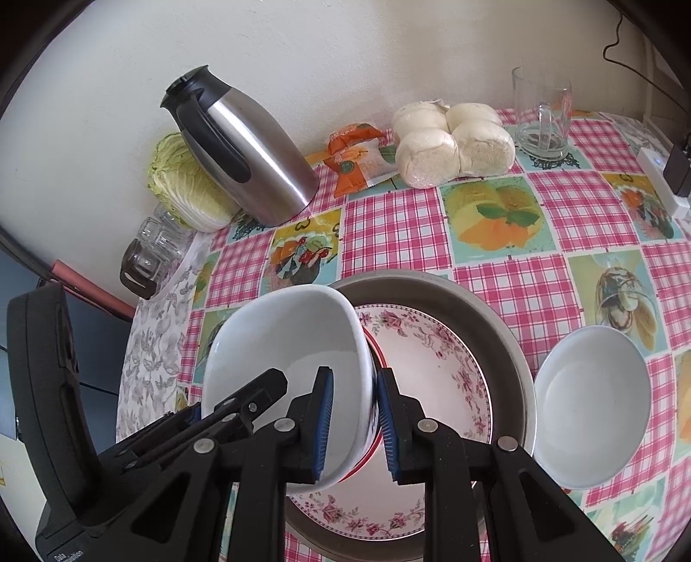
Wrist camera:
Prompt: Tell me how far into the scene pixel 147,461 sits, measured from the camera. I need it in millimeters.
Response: 70 mm

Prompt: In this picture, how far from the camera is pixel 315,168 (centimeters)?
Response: 42.3 cm

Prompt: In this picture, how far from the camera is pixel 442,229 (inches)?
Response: 10.5 in

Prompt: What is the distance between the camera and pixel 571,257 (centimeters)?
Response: 19.5 cm

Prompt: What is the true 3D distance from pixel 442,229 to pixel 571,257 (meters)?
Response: 0.146 m

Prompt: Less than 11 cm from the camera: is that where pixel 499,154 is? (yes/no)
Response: no

